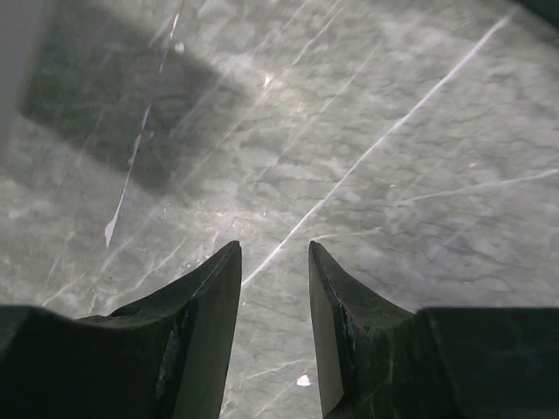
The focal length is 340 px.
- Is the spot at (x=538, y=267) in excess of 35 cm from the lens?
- No
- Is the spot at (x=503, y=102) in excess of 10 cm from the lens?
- Yes
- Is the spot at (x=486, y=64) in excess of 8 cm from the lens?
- Yes
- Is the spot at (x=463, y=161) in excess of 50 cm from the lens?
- No
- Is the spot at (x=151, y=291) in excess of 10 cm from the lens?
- Yes
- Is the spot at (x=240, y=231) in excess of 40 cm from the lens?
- No
